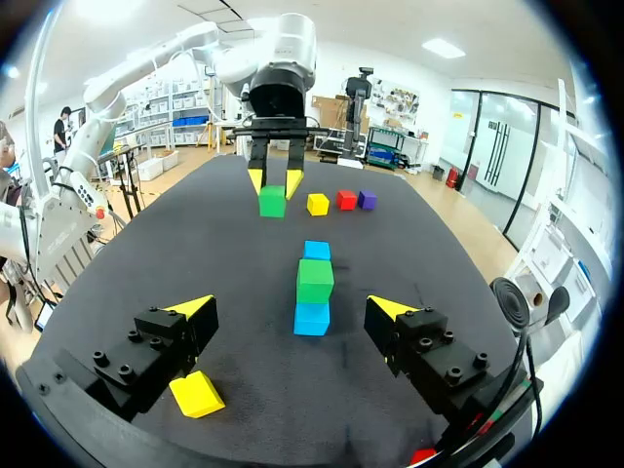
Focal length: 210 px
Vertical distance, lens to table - 19 cm.
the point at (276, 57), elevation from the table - 27 cm.
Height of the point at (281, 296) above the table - 0 cm.
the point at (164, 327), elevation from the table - 12 cm.
